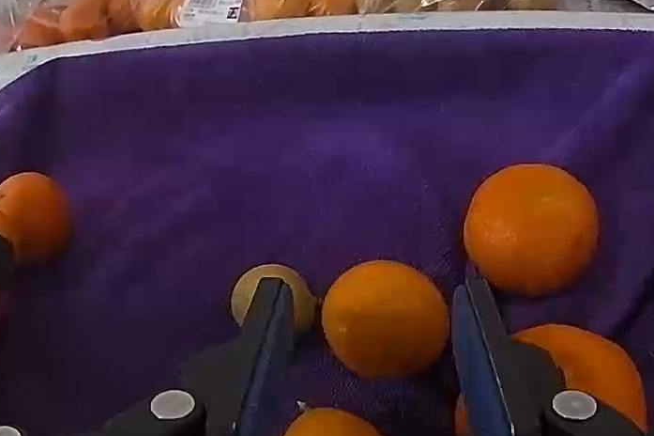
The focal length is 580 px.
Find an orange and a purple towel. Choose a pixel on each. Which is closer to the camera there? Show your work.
Orange: pixel (530, 223), depth ≈ 15.5 cm
Purple towel: pixel (322, 155), depth ≈ 23.2 cm
Depths: 15.5 < 23.2
Closer: orange
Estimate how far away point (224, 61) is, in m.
0.27
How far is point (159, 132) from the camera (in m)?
0.27
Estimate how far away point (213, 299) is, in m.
0.19
